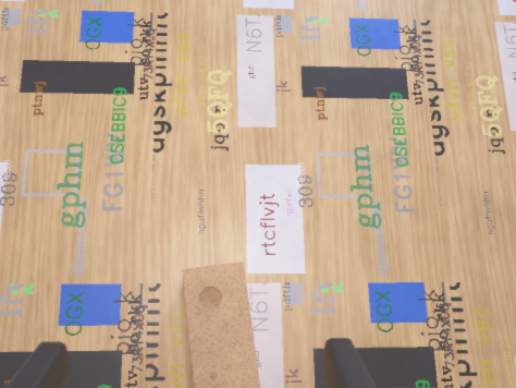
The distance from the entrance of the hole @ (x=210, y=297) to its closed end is 0.005 m.
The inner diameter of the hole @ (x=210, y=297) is 0.018 m.
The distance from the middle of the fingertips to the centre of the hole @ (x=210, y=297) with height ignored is 0.031 m.
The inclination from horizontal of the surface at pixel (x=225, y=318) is 0 deg.
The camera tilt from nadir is 16 deg.
